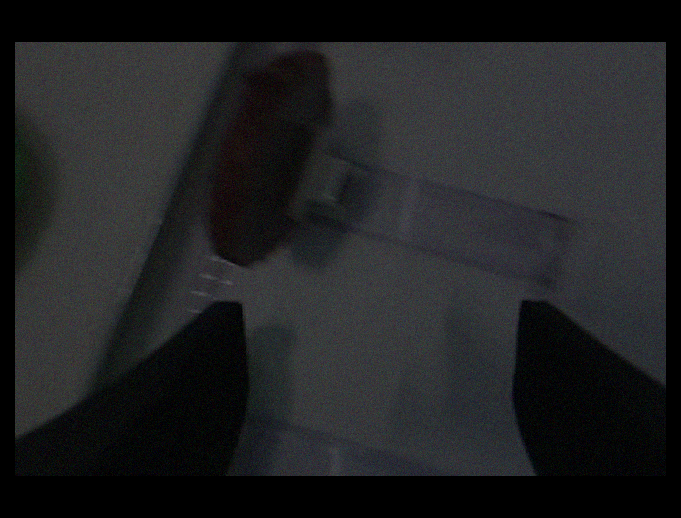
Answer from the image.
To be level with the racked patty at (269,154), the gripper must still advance 9.8 centimetres.
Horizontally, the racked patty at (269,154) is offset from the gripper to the left.
